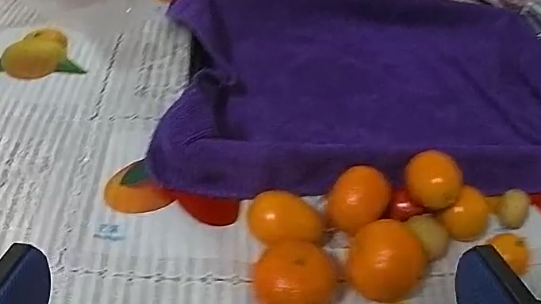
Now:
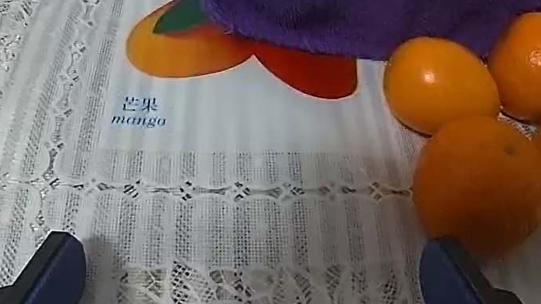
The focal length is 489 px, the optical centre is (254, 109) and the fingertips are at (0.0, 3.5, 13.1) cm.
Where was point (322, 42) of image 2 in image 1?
[218, 191]
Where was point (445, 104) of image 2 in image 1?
[280, 231]
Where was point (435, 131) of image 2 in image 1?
[270, 248]
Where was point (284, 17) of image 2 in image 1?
[194, 178]
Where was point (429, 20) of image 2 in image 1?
[282, 176]
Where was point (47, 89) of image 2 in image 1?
[58, 216]
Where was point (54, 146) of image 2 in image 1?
[62, 249]
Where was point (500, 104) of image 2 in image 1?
[325, 228]
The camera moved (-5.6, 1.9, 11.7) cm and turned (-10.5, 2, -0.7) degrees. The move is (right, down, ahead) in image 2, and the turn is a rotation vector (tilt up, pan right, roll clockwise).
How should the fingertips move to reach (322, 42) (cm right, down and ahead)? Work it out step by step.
In image 1: (218, 191)
Lens distortion: small
Without the rotation = (218, 191) rotated by (10.5, -2, 0.7) degrees = (201, 100)
Disparity in x = 201 − 322 = -121 px
Pixels from centre = 201 − 254 = -53 px
Depth = (focal length × move right − pixels from centre × move ahead) ÷ disparity = (489 × (-5.6) − (-53) × 11.7) ÷ (-121) = (-2738.4 − (-620.1)) ÷ (-121) = -2118.3 ÷ (-121) = 17.5 cm
Right of the camera = (x − centre x) × depth ÷ focal length = (322 − 254) × 17.5 ÷ 489 = 2.4 cm
Down from the camera = (y − centre y) × depth ÷ focal length = (42 − 109) × 17.5 ÷ 489 = -2.4 cm
Offset = (right, down, depth) − fingertips = (2.4, -2.4, 17.5) − (0.0, 3.5, 13.1) = (2.4, -5.9, 4.4) cm
Between the fingers? no
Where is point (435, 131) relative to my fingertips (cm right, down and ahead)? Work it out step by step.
In image 1: (270, 248)
Lens distortion: small
Without the rotation = (270, 248) rotated by (10.5, -2, 0.7) degrees = (252, 155)
Disparity in x = 252 − 435 = -183 px
Pixels from centre = 252 − 254 = -2 px
Depth = (focal length × move right − pixels from centre × move ahead) ÷ disparity = (489 × (-5.6) − (-2) × 11.7) ÷ (-183) = (-2738.4 − (-23.4)) ÷ (-183) = -2715 ÷ (-183) = 14.8 cm
Right of the camera ≈ 5.8 cm
Down from the camera ≈ 0.7 cm
Offset = (right, down, depth) − fingertips = (5.8, 0.7, 14.8) − (0.0, 3.5, 13.1) = (5.8, -2.8, 1.7) cm
Between the fingers? no
